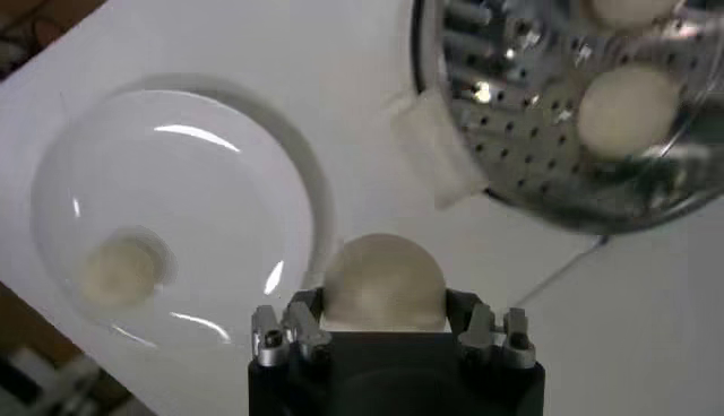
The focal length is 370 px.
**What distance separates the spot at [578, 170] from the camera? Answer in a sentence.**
The camera sees the spot at [578, 170] at a depth of 34.8cm.

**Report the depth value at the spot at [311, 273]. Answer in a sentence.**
The depth of the spot at [311, 273] is 49.4cm.

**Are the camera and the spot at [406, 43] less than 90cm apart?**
yes

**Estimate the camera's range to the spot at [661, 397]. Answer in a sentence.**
From the look of it, the spot at [661, 397] is 62.1cm from the camera.

